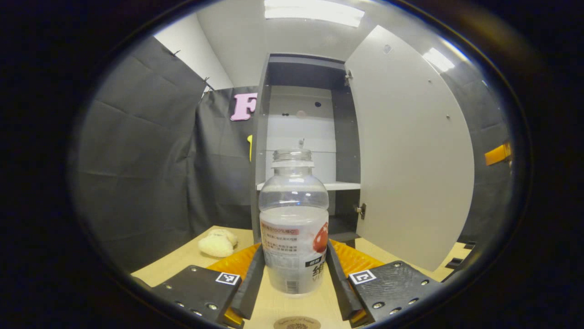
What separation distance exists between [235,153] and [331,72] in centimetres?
91.5

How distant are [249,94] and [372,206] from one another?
1.44 metres

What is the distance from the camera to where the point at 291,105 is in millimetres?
766

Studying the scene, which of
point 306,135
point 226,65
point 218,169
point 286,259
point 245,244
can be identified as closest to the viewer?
point 286,259

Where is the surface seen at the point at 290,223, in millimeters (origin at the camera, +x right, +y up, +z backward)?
(-1, -47, -96)

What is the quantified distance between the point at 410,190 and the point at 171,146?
50.73 inches

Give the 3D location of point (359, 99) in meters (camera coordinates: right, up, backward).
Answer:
(0.254, 0.276, -0.458)

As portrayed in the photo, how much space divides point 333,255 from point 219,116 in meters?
1.37

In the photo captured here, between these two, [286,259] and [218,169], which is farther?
[218,169]

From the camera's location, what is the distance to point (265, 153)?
2.207 ft

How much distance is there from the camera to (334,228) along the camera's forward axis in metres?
0.51

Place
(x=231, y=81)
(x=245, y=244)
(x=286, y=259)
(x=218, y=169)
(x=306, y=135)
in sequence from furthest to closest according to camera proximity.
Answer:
(x=231, y=81), (x=218, y=169), (x=306, y=135), (x=245, y=244), (x=286, y=259)

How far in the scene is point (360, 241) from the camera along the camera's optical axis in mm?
564

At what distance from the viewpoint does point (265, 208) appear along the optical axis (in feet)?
0.35

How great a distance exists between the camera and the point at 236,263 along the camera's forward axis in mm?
89

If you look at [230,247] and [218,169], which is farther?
[218,169]

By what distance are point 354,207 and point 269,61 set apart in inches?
31.18

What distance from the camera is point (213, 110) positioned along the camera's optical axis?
44.78 inches

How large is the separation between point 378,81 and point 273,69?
0.51m

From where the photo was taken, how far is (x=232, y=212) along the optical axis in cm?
96.4

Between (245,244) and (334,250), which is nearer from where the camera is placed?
(334,250)

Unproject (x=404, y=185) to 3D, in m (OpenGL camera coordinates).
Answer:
(0.264, -0.054, -0.264)

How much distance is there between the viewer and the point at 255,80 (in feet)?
8.70
